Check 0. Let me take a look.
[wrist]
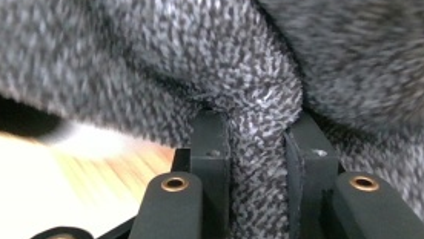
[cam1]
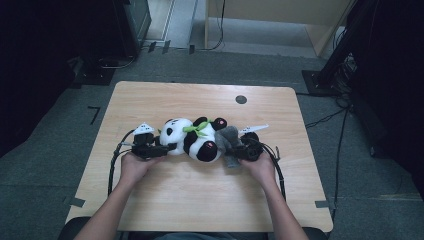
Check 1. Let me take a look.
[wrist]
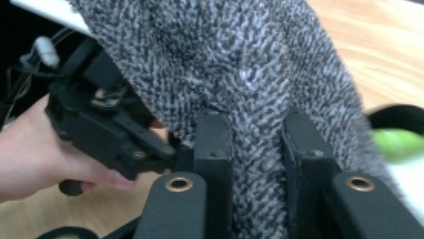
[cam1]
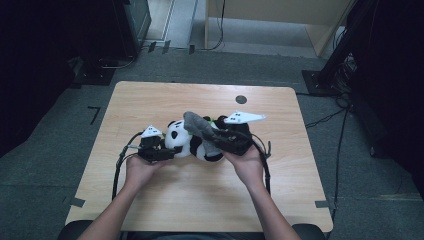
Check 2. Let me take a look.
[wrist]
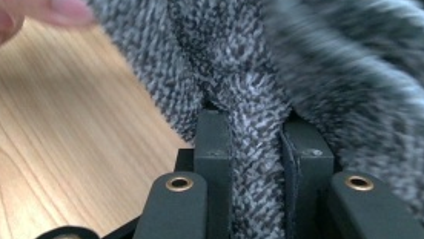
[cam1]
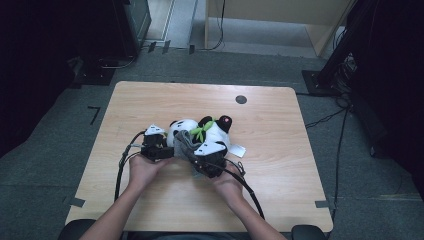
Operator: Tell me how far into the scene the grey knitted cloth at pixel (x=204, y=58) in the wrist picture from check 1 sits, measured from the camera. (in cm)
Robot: 9.2cm
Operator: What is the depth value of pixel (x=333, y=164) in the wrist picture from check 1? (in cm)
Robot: 7.6cm
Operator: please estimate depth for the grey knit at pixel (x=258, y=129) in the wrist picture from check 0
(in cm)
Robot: 8.5cm
